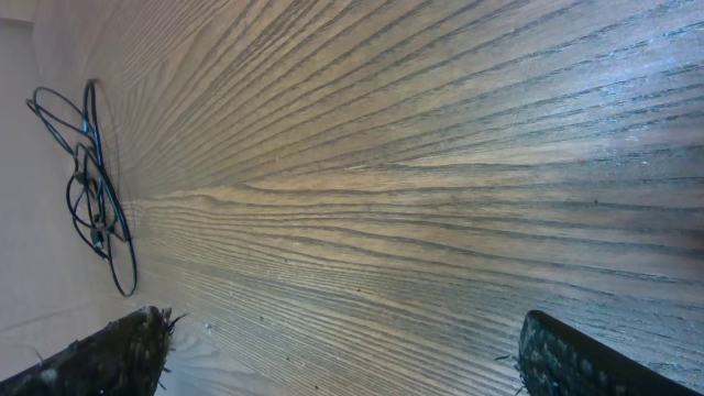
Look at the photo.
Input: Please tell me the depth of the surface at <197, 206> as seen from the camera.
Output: Somewhere near 12.9 inches.
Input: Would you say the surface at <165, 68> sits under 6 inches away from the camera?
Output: No
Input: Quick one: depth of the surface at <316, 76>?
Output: Estimated at 7.6 inches.
